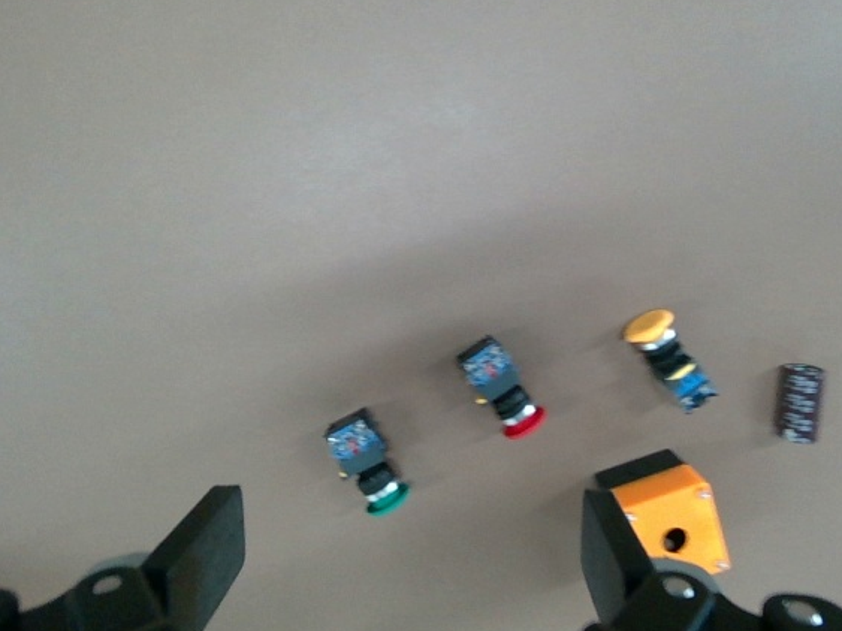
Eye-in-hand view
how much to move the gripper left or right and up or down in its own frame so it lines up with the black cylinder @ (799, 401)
Move the gripper 298 mm to the right and 65 mm down.
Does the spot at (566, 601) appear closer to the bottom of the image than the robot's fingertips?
Yes.
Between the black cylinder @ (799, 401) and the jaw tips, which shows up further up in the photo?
The black cylinder @ (799, 401) is further up in the photo.
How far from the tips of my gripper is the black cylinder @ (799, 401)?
431 mm in a straight line.
